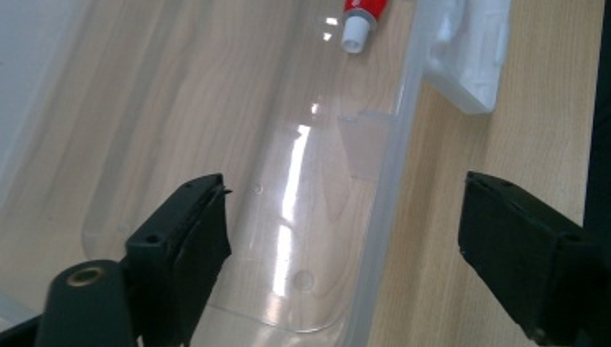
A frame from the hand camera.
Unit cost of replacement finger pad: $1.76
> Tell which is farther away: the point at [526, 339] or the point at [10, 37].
The point at [10, 37].
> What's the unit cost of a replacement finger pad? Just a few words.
$1.76 each
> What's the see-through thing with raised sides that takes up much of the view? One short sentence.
It's a clear plastic bin or tray.
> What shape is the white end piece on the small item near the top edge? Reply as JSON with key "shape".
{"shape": "cylindrical"}
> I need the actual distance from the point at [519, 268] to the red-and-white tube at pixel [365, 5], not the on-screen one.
0.185 m.
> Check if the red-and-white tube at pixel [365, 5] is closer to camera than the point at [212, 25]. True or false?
True.
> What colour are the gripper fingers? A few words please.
Black
